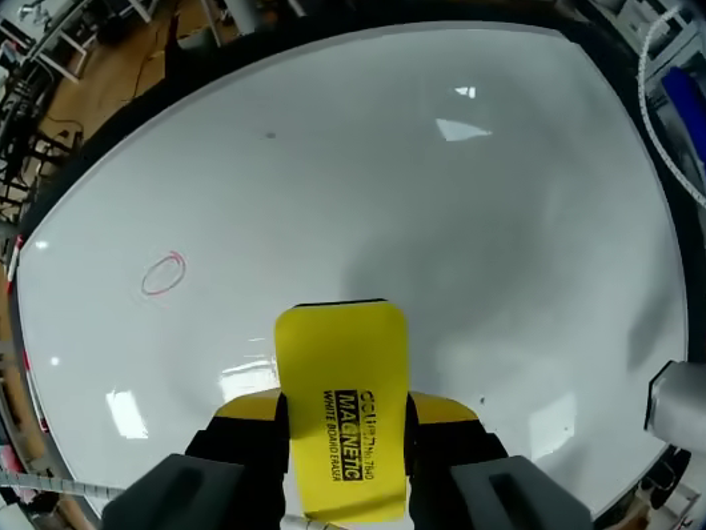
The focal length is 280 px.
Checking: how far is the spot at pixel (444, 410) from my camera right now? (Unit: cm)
8.0 cm
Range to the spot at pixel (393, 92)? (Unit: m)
0.180 m
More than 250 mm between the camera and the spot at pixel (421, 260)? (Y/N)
N
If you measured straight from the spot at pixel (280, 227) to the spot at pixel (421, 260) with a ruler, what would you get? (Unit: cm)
9.0 cm
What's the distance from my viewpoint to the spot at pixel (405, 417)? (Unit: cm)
8.7 cm
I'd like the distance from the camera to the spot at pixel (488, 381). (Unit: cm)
15.6 cm
